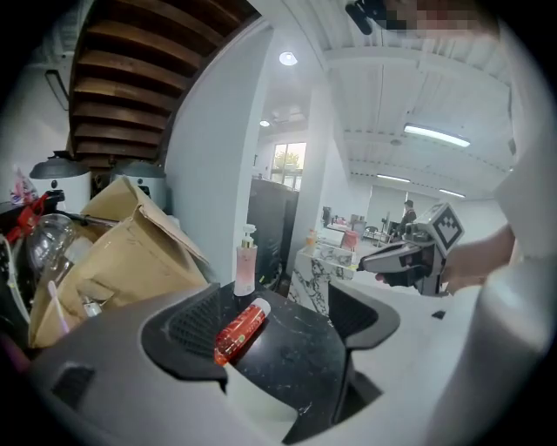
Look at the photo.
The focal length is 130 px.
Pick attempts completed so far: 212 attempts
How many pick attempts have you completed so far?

I have completed 212 pick attempts so far.

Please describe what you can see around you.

My gripper is over a dark, speckled surface with a red container lying on it and a pump bottle standing behind. To the left is an open cardboard box full of assorted items beneath the brown underside of a staircase. To the right, a white room with ceiling lights stretches back, and another gripper-like device is visible near someone's arm.

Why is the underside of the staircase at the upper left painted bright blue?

It isn't blue; it's brown.

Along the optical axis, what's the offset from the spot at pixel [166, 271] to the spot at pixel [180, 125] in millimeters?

approximately 976 mm

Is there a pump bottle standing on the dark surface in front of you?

Yes, a pump bottle is standing on the dark surface.

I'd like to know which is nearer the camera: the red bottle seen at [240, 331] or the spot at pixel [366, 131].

the red bottle seen at [240, 331]

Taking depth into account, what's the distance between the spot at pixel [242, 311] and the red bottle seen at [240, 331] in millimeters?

approximately 124 mm

